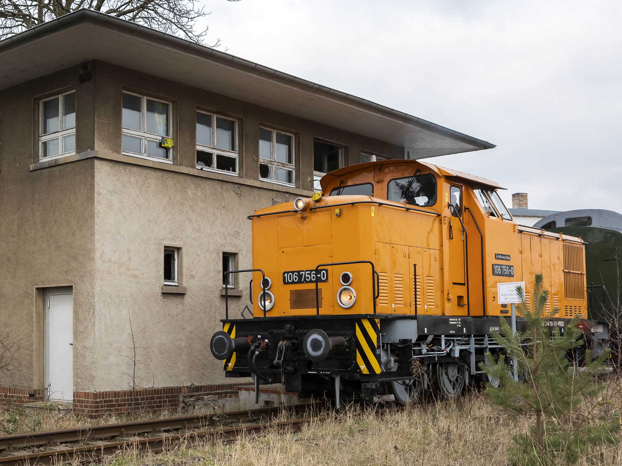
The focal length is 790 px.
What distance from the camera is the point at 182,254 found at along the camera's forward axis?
13395 millimetres

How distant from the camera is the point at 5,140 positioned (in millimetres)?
13866

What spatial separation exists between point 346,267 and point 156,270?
3.86 m

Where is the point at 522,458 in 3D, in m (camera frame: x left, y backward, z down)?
(-1.73, -6.67, 1.85)

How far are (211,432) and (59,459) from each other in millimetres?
2168

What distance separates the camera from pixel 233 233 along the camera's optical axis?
14331mm

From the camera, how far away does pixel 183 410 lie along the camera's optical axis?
12.9 meters

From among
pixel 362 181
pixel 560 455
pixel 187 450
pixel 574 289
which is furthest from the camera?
pixel 574 289

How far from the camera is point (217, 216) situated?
14.1 metres

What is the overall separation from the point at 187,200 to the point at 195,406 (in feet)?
11.4

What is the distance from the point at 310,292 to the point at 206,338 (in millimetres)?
3397

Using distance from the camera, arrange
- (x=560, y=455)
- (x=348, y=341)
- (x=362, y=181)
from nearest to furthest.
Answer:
(x=560, y=455) → (x=348, y=341) → (x=362, y=181)

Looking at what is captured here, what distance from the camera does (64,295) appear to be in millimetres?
12732

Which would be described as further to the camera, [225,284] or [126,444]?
[225,284]

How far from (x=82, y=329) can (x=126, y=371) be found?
987 millimetres

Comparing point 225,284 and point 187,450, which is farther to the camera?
point 225,284

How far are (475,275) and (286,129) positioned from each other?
18.1 ft

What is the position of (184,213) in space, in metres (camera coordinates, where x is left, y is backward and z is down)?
(2.17, -13.46, -0.34)

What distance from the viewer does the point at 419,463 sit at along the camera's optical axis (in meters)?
7.42

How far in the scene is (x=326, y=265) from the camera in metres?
10.6

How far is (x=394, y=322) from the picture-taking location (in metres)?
10.3

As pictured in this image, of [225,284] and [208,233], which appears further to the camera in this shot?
[208,233]

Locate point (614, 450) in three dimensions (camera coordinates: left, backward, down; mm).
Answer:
(-2698, -7289, 1944)
